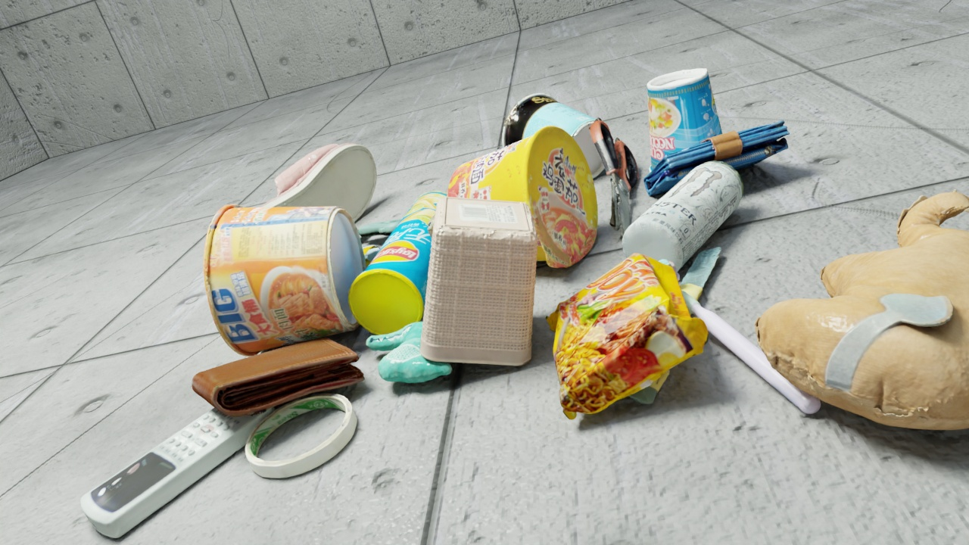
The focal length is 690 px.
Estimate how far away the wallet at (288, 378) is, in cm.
58.7
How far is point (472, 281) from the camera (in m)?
0.516
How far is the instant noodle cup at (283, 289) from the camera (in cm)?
67.6
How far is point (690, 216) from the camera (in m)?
0.621
